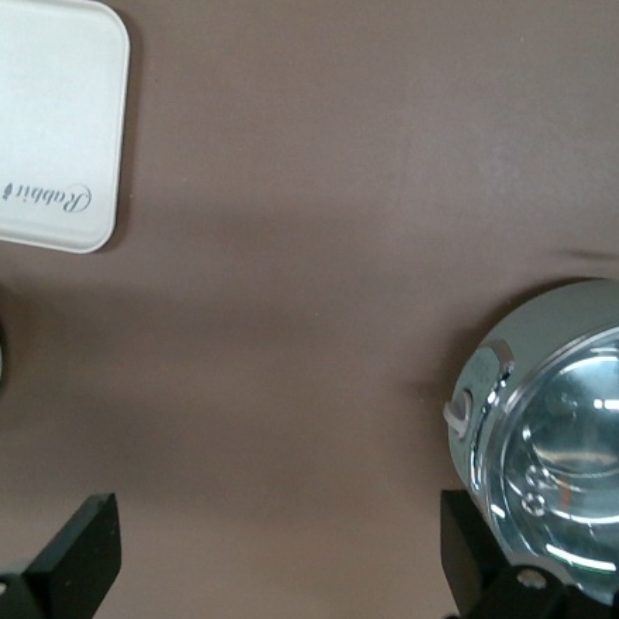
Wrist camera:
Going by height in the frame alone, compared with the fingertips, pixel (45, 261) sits higher.
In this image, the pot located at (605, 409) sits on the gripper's right.
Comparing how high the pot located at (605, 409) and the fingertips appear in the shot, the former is higher.
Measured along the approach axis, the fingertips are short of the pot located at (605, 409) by 11 inches.
